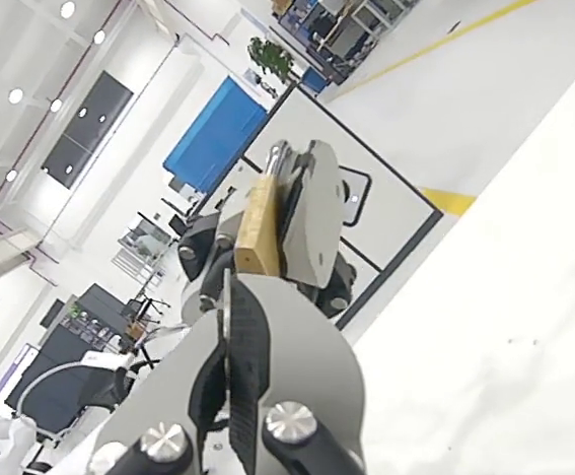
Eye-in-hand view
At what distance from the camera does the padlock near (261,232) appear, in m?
0.176 metres, roughly.
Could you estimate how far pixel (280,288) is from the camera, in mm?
Close to 115 millimetres.
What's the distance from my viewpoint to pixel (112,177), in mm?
I'd estimate 6278 millimetres.
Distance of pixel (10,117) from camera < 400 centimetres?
No.
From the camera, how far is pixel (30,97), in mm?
Roughly 6131 millimetres.
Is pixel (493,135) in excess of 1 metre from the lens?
Yes.
